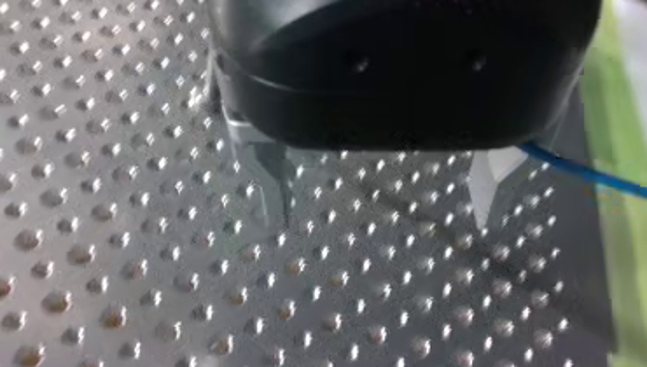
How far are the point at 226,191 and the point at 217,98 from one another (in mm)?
53

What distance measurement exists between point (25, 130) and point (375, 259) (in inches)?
6.36

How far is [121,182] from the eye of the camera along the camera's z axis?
231 millimetres

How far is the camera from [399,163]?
0.280 metres

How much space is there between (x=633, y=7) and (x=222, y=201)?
0.404 m

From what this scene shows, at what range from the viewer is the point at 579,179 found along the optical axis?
311 millimetres

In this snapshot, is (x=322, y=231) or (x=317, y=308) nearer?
(x=317, y=308)

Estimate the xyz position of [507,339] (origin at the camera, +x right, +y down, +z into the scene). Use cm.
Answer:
(8.3, 7.0, 23.6)

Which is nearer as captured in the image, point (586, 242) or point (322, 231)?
point (322, 231)

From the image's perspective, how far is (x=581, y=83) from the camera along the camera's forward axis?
1.214 feet

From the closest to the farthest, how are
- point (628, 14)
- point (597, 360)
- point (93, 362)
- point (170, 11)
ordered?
point (93, 362) → point (597, 360) → point (170, 11) → point (628, 14)

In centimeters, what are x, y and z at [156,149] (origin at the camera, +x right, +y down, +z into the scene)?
(-7.6, -1.5, 24.5)

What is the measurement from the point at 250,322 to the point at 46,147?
115mm

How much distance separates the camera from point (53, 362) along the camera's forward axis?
0.185m

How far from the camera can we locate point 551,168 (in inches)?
12.20

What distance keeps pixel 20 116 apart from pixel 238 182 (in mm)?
97

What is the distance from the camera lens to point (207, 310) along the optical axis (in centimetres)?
20.8

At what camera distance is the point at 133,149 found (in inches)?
9.53

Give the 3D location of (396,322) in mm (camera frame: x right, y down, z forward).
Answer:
(31, 60, 226)

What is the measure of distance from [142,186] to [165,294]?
0.169 feet

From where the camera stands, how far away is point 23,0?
27.5cm

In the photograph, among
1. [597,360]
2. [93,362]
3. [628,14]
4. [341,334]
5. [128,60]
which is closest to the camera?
[93,362]

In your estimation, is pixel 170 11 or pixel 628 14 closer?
pixel 170 11
